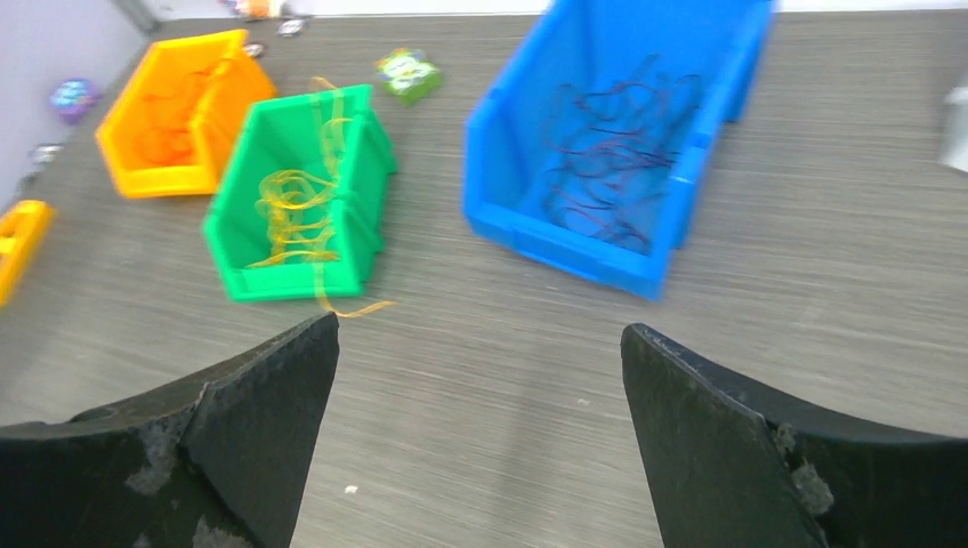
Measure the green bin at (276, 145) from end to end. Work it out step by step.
Actual size ≈ 14.3 cm
Edges: (214, 197), (386, 189)
Size in the image = √((386 - 214)² + (197 - 189)²) = 172 px
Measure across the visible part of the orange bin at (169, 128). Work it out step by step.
Actual size ≈ 20.8 cm
Edges: (133, 197), (238, 30)
Size in the image = √((238 - 133)² + (197 - 30)²) = 197 px
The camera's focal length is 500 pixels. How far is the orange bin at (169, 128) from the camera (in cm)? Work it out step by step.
Distance from the camera = focal length · actual size / size in the image = 500 · 20.8 / 197 = 52.8 cm
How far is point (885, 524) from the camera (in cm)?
5.7
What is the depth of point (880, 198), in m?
0.358
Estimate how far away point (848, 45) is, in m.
0.433
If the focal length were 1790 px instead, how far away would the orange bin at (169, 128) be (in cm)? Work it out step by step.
Distance from the camera = focal length · actual size / size in the image = 1790 · 20.8 / 197 = 189.0 cm
